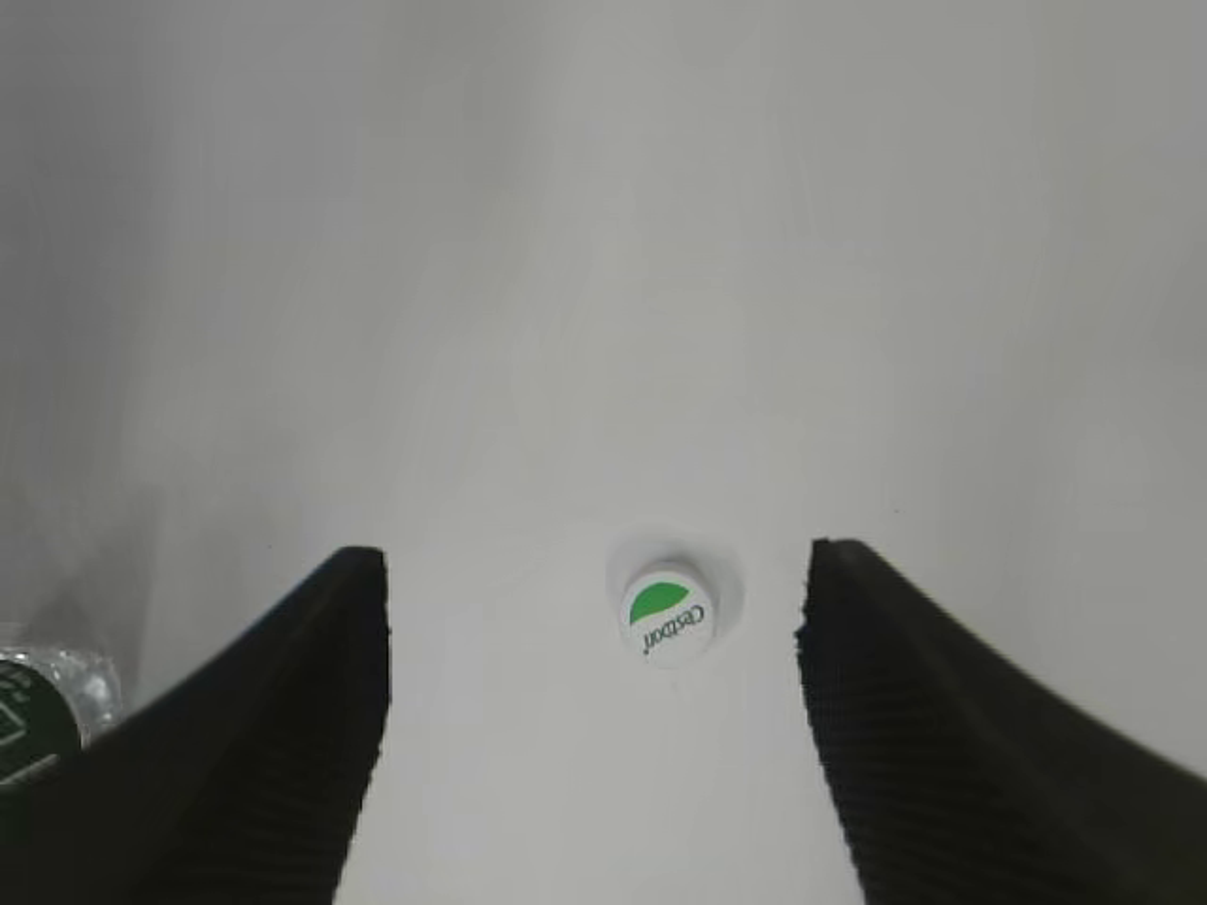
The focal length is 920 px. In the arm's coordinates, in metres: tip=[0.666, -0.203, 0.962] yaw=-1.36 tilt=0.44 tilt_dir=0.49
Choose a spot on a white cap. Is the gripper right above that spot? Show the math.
White cap: at (668, 611)
Going straight down, the gripper lands at: (662, 495)
Gap right in the image ≈ 0.002 m
Gap up in the image ≈ -0.036 m
Image right, in the arm's axes = (cos(yaw), sin(yaw)) = (cos(-1.36), sin(-1.36)) = (0.209, -0.978)
Image up, in the arm's axes = (-sin(yaw), cos(yaw)) = (0.978, 0.209)
Move = gap right * image right + gap up * image up = 0.002 * (0.209, -0.978) + (-0.036) * (0.978, 0.209) = (-0.035, -0.009) m
New position = tip + move = (0.666, -0.203) + (-0.035, -0.009) = (0.631, -0.212) m
Length of the move = sqrt((-0.035)^2 + (-0.009)^2) = 0.036 m
Lined up (within 0.02 m)? 0.036 >= 0.02, so no
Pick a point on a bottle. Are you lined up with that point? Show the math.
Bottle: at (61, 696)
Going straight down, the gripper lands at: (662, 495)
Gap right in the image ≈ -0.191 m
Gap up in the image ≈ -0.062 m
Image right, in the arm's axes = (cos(yaw), sin(yaw)) = (cos(-1.36), sin(-1.36)) = (0.209, -0.978)
Image up, in the arm's axes = (-sin(yaw), cos(yaw)) = (0.978, 0.209)
Move = gap right * image right + gap up * image up = -0.191 * (0.209, -0.978) + (-0.062) * (0.978, 0.209) = (-0.101, 0.174) m
New position = tip + move = (0.666, -0.203) + (-0.101, 0.174) = (0.565, -0.029) m
Length of the move = sqrt((-0.101)^2 + 0.174^2) = 0.201 m
Lined up (within 0.02 m)? 0.201 >= 0.02, so no
